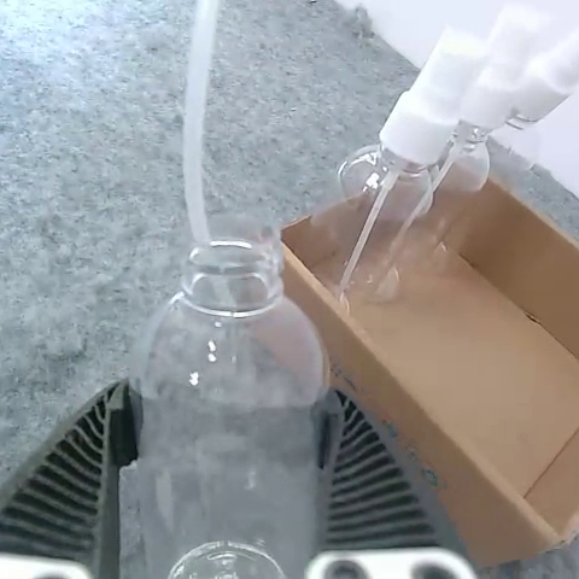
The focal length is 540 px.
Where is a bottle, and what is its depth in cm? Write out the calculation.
Location: (204, 416)
Opposite edges: (134, 399), (320, 399)
Size in the image = 320 - 134 = 186 px
Actual size ≈ 4.2 cm
Depth = focal length × actual size / size in the image = 540 × 4.2 / 186 = 12.2 cm
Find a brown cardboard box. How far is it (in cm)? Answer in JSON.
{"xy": [485, 368], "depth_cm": 30.1}
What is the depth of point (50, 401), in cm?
23.2
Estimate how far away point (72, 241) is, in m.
0.29
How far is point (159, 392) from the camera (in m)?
0.12
